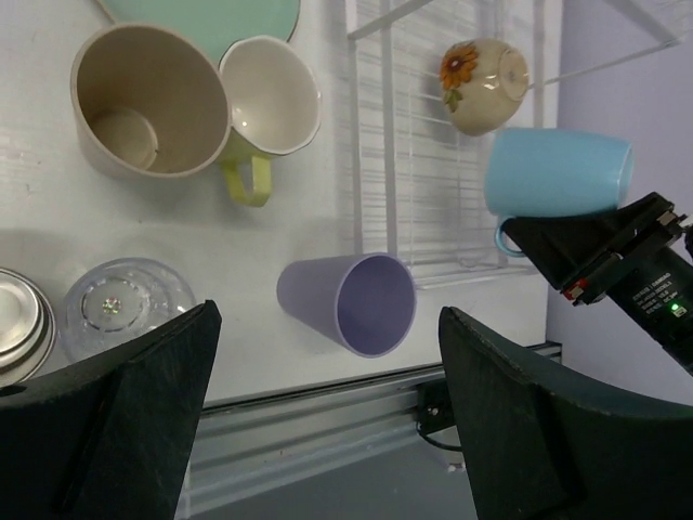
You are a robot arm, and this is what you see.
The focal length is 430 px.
Of the lavender cup @ x=357, y=303 and the tan cup @ x=146, y=103, nearest the camera position is the tan cup.
The 3D distance between the tan cup @ x=146, y=103 and the spot at pixel x=214, y=405 comes to 27.3 centimeters.
Of the spot at pixel x=543, y=326 and the spot at pixel x=195, y=502, the shallower in depth is the spot at pixel x=195, y=502.
Between the spot at pixel x=17, y=317 and the spot at pixel x=279, y=376, the object deeper in the scene is the spot at pixel x=279, y=376.
Checking the spot at pixel x=29, y=197 against the spot at pixel x=214, y=405, the farther from the camera turns out to be the spot at pixel x=214, y=405.
The distance from the camera to the spot at pixel x=210, y=102 is 27.9 centimeters.
The lavender cup @ x=357, y=303 and the spot at pixel x=195, y=502 are 24.0 centimeters apart.
